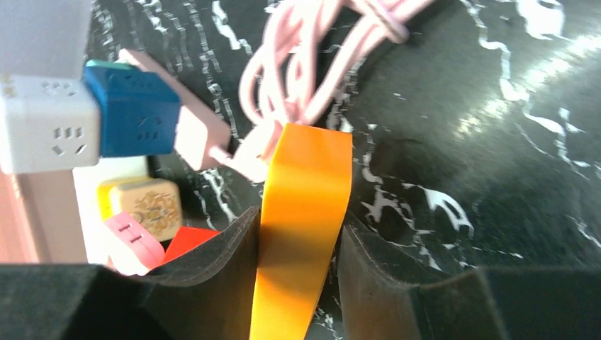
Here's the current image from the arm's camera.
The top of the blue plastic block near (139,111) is 8.6 centimetres above the work surface.
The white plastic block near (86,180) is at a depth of 35.9 centimetres.
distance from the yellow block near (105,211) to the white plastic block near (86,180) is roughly 7.1 centimetres
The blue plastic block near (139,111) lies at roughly 24.8 centimetres from the camera.
